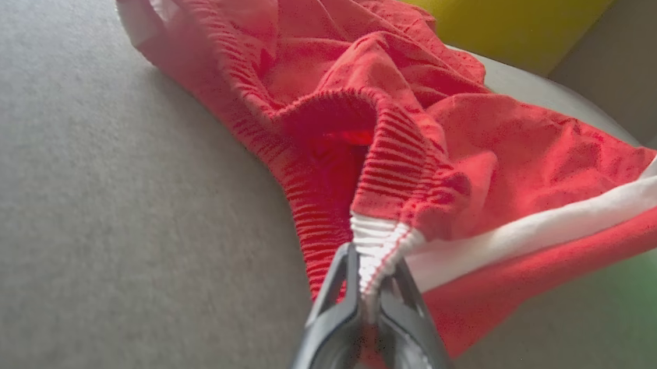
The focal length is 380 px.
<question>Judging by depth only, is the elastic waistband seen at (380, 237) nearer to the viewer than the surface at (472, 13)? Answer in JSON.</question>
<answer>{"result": true}</answer>
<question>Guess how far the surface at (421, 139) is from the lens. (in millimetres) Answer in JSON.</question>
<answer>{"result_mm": 111}</answer>
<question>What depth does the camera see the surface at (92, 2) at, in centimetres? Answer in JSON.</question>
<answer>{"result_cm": 20.6}</answer>
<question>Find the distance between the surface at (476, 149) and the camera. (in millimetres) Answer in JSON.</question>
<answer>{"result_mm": 212}</answer>
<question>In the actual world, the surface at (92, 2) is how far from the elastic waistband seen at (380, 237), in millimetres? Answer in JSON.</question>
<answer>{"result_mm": 200}</answer>
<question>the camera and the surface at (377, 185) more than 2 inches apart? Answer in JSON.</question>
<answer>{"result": true}</answer>
